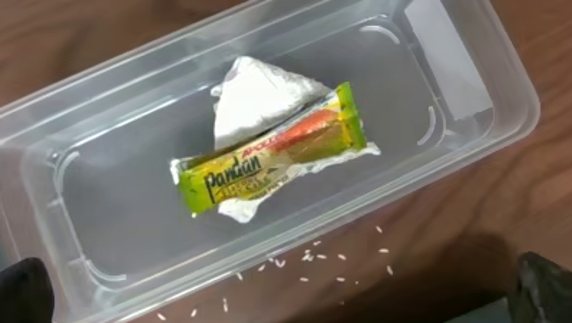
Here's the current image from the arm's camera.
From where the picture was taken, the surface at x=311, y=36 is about 357 millimeters away.
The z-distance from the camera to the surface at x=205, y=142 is 352 millimeters.
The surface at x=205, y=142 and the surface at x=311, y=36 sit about 116 millimeters from each other.
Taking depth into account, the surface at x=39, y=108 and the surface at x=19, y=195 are 79 millimeters apart.
